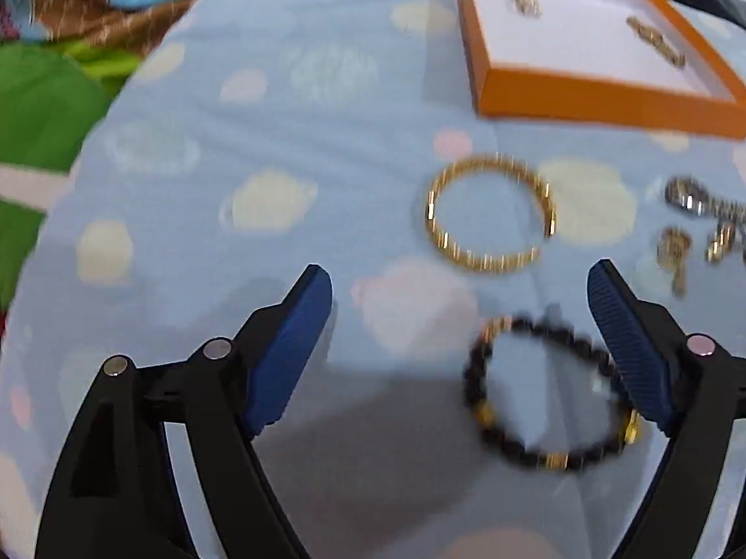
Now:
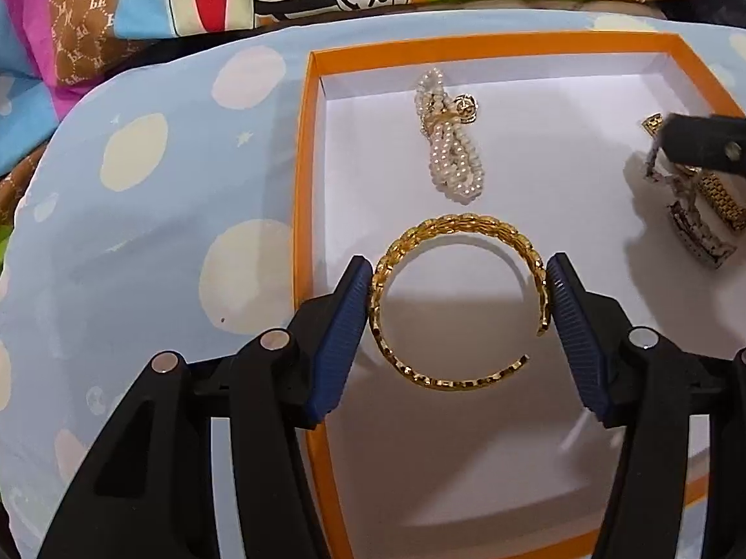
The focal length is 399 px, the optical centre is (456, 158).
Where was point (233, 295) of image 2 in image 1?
[412, 21]
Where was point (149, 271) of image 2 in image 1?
[352, 11]
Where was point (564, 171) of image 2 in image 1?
[581, 21]
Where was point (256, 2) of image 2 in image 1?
out of view
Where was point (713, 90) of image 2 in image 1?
[667, 9]
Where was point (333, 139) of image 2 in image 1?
out of view
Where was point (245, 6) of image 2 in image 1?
out of view
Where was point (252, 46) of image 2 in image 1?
out of view
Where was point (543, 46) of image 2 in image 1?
out of view
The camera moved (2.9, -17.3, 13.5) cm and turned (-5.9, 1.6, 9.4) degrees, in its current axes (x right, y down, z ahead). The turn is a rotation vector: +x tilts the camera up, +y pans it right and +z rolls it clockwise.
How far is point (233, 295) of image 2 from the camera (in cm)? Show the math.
In image 1: (412, 21)
Lens distortion: too large to triangulate
Depth ~ 13.0 cm
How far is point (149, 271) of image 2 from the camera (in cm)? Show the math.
In image 1: (352, 11)
Lens distortion: too large to triangulate
Depth ~ 13.0 cm
